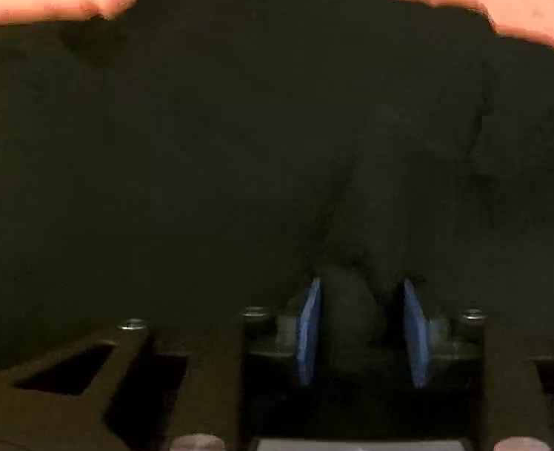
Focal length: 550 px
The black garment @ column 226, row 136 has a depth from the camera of 186 millimetres.
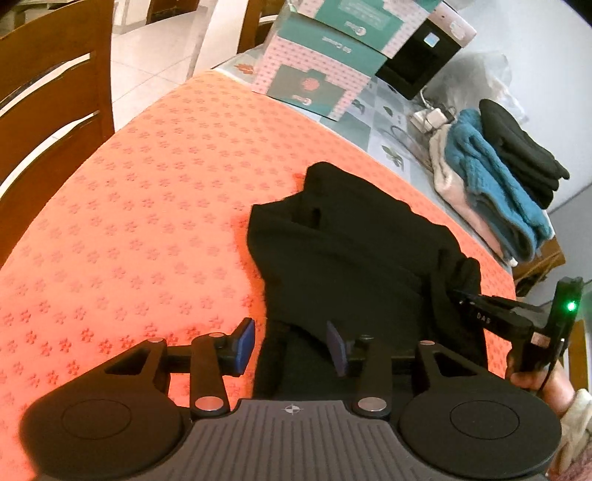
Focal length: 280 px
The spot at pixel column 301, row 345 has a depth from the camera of 210 millimetres.
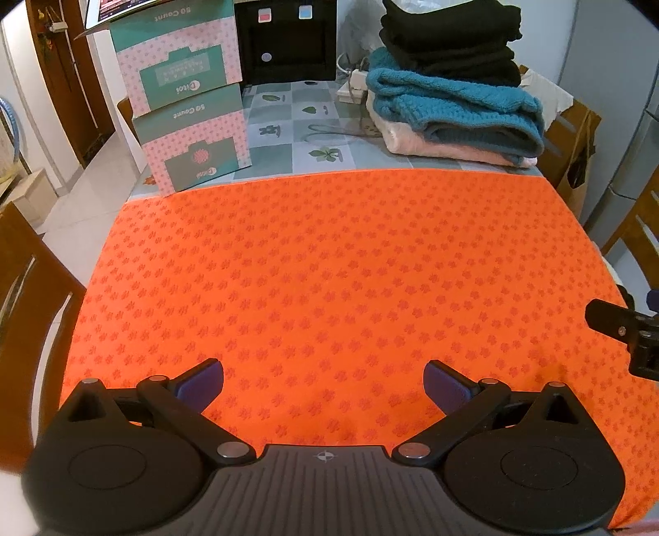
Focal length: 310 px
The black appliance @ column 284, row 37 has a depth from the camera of 636 millimetres.
